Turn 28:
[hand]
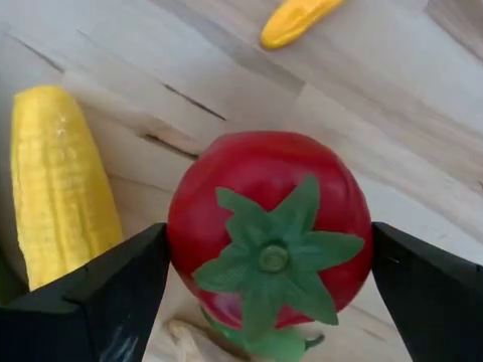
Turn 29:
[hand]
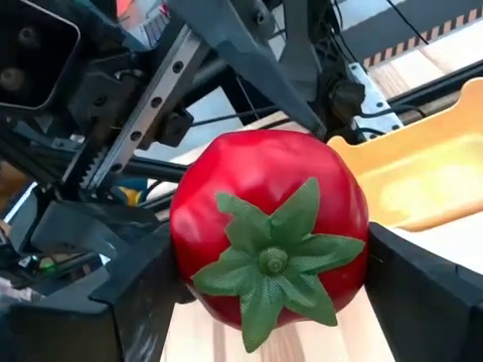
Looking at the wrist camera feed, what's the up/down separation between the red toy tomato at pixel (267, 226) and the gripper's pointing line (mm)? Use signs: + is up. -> 16
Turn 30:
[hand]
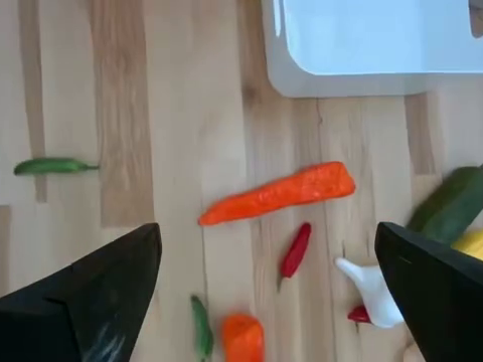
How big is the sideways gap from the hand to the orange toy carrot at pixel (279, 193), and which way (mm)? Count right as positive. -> 26
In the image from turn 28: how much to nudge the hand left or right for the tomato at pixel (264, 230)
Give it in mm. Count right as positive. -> -4
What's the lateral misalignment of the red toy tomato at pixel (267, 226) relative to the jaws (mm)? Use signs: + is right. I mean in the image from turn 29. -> -3
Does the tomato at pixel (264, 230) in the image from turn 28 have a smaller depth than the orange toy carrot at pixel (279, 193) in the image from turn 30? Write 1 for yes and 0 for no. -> 1
